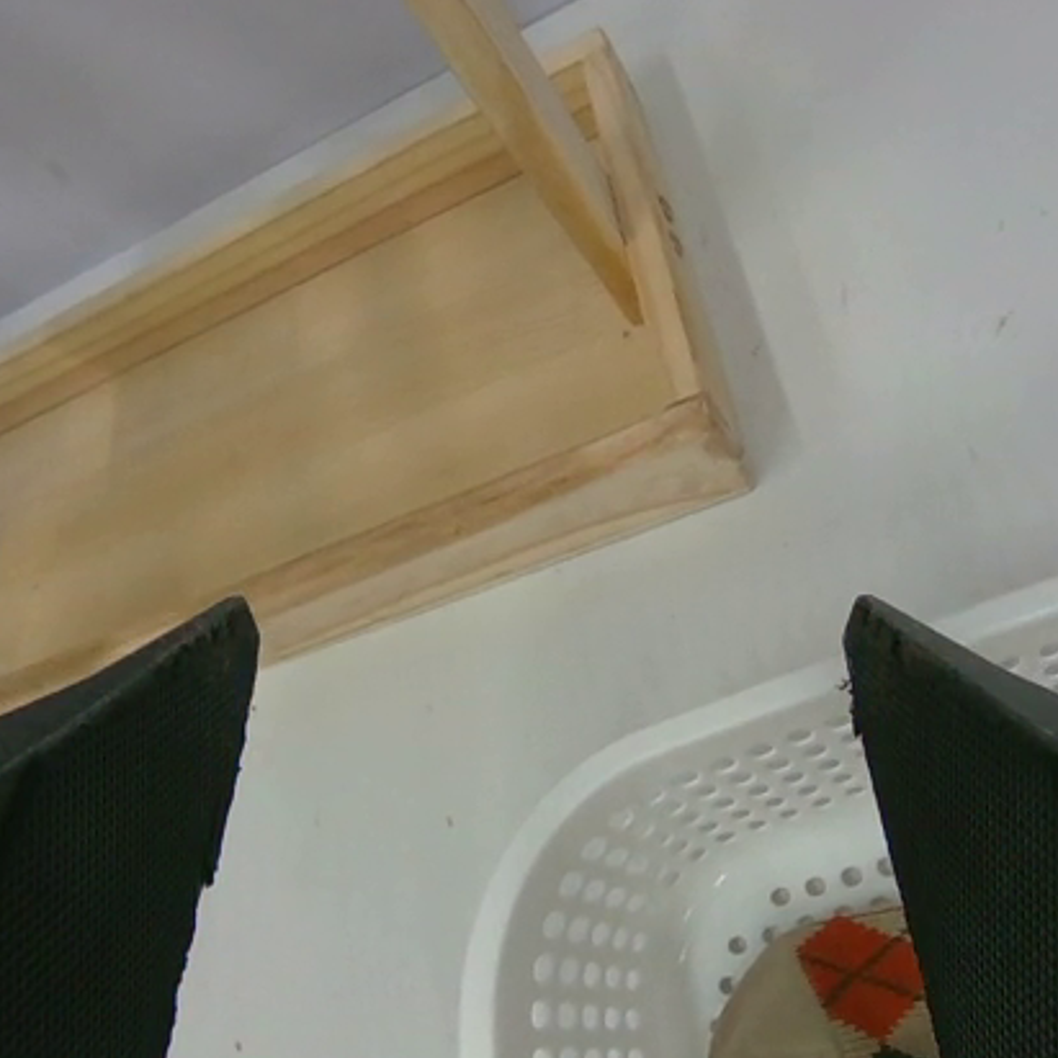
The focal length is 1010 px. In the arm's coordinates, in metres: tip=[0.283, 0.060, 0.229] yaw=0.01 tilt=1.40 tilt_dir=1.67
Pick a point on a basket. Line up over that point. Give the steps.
Basket: pixel (593, 891)
Spot straight below the gripper: (851, 842)
Gap right in the picture ≈ -0.068 m
Gap up in the picture ≈ -0.015 m
Picture right, in the arm's axes = (cos(yaw), sin(yaw)) = (cos(0.01), sin(0.01)) = (1.000, 0.010)
Picture up, in the arm's axes = (-sin(yaw), cos(yaw)) = (-0.010, 1.000)
Move = gap right · picture right + gap up · picture up = -0.068 · (1.000, 0.010) + (-0.015) · (-0.010, 1.000) = (-0.068, -0.016) m
Target = tip + move = (0.283, 0.060) + (-0.068, -0.016) = (0.215, 0.044) m
Length of the move = √((-0.068)² + (-0.016)²) = 0.070 m
Already lined up (within 0.02 m)? 0.070 ≥ 0.02, so no
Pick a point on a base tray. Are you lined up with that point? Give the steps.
Base tray: pixel (307, 454)
Spot straight below the gripper: (851, 842)
Gap right in the picture ≈ -0.240 m
Gap up in the picture ≈ 0.205 m
Picture right, in the arm's axes = (cos(yaw), sin(yaw)) = (cos(0.01), sin(0.01)) = (1.000, 0.010)
Picture up, in the arm's axes = (-sin(yaw), cos(yaw)) = (-0.010, 1.000)
Move = gap right · picture right + gap up · picture up = -0.240 · (1.000, 0.010) + 0.205 · (-0.010, 1.000) = (-0.242, 0.203) m
Target = tip + move = (0.283, 0.060) + (-0.242, 0.203) = (0.041, 0.263) m
Length of the move = √((-0.242)² + 0.203²) = 0.316 m
Lined up (within 0.02 m)? 0.316 ≥ 0.02, so no
